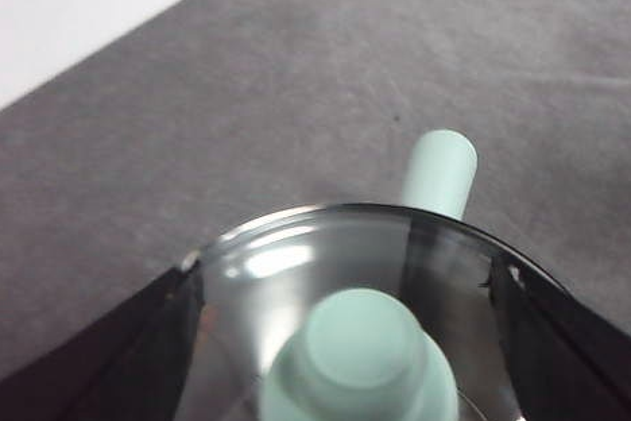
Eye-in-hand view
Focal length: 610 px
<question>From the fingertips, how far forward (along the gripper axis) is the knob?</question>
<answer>The knob: 0.8 centimeters.</answer>
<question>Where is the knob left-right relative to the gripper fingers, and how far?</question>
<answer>About 0.2 centimeters to the right, I think.</answer>
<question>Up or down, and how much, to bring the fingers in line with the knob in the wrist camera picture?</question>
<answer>Nudge it 3.0 centimeters down.</answer>
